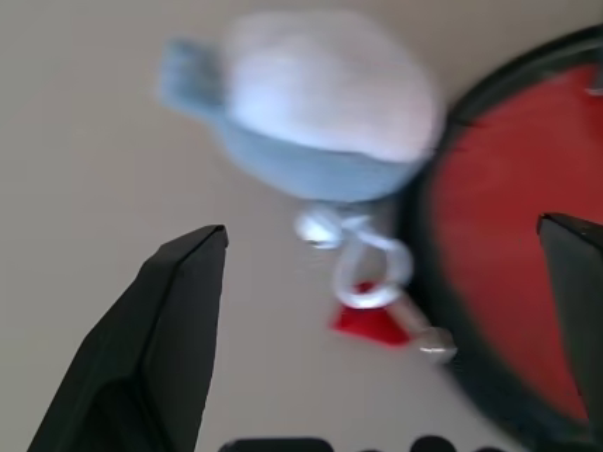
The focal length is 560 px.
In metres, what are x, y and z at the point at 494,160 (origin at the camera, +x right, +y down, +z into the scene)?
(0.077, -0.026, 0.218)

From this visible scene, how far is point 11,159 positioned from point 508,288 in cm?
25.4

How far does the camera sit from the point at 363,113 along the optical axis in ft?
0.602

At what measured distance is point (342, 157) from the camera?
0.190 meters

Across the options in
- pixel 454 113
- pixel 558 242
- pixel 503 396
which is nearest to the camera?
pixel 558 242

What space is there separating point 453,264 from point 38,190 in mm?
204

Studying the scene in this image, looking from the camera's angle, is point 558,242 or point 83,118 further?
point 83,118

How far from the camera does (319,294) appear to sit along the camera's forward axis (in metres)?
0.217

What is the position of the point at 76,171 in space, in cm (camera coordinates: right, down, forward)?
(-11.1, -2.7, 28.4)

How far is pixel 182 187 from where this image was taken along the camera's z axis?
0.859 feet

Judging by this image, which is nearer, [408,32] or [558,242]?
[558,242]

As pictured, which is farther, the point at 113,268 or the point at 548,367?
the point at 113,268

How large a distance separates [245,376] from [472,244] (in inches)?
3.78

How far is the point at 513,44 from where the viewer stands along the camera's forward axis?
26.3 centimetres

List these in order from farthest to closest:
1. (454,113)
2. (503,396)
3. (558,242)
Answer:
(454,113)
(503,396)
(558,242)

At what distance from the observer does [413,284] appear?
0.201 m

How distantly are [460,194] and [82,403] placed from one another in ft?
0.557

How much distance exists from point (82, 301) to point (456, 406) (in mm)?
156

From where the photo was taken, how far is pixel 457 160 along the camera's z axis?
223mm

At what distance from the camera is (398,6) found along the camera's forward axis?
0.297m

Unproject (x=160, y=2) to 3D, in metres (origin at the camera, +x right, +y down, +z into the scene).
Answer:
(-0.087, -0.139, 0.351)

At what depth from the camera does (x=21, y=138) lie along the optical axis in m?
0.308

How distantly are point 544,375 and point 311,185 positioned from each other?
0.099 meters
